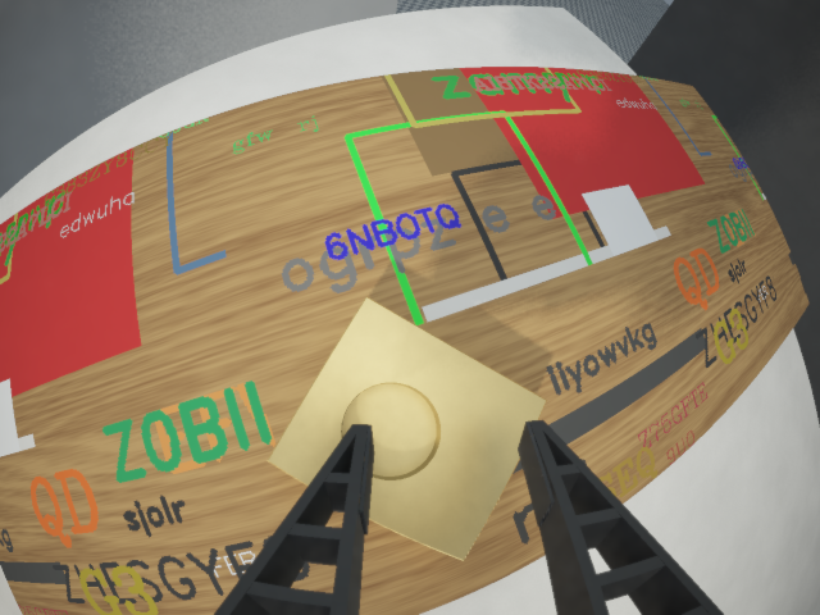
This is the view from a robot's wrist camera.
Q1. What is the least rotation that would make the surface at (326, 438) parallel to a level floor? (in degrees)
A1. 0

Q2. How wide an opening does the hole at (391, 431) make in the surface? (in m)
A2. 0.03

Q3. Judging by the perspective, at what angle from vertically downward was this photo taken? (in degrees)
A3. 18

